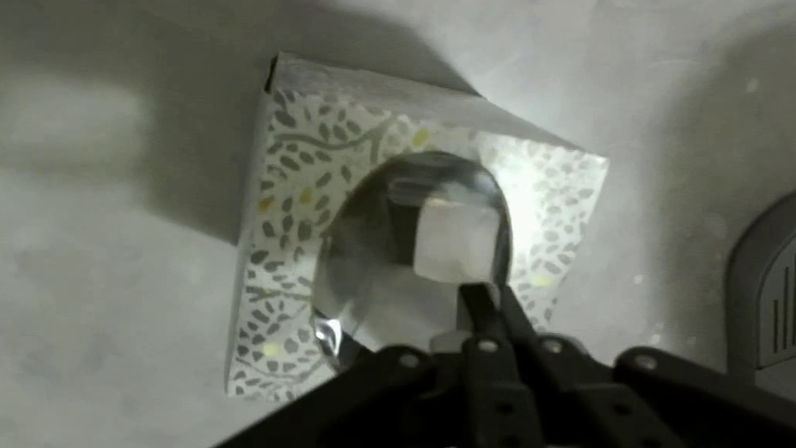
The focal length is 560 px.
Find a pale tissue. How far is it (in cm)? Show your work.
Position in the image: (456, 242)
Edge pixels: (415, 237), (495, 247)
Apparent span = √((495 - 415)² + (247 - 237)²) = 81 px
Physical span ≈ 2.5 cm
Distance from the camera = focal length × physical span / apparent span = 560 × 2.5 / 81 = 17.3 cm
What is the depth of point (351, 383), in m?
0.11
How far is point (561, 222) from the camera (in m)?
0.19
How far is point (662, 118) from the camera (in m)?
0.32
